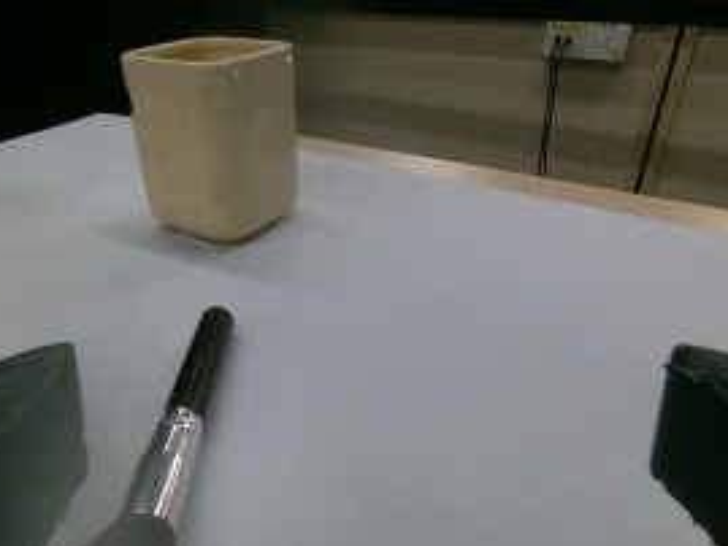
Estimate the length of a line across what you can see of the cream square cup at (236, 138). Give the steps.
Actual span ~ 9.6 cm
Edges: (140, 143), (296, 136)
Apparent span = sqrt((296 - 140)**2 + (143 - 136)**2) = 156 px
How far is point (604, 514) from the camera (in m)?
0.191
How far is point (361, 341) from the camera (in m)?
0.278
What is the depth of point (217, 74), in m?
0.310
